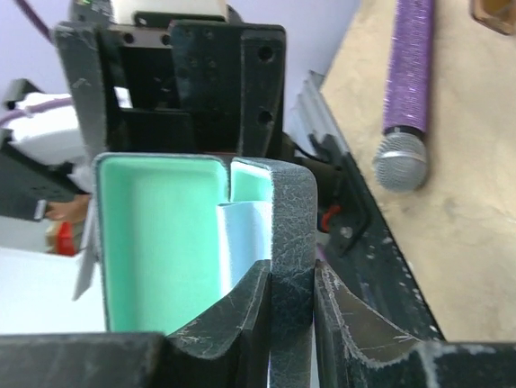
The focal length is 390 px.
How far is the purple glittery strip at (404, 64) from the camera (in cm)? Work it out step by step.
True size ≈ 4.0 cm
Opposite edges: (390, 64), (430, 66)
Size in pixels = √((430 - 390)² + (66 - 64)²) = 40 px
Depth = focal length · true size / size in pixels = 390 · 4.0 / 40 = 39.0 cm
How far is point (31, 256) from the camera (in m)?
2.73
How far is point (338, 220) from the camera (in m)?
0.51
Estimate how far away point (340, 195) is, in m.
0.51
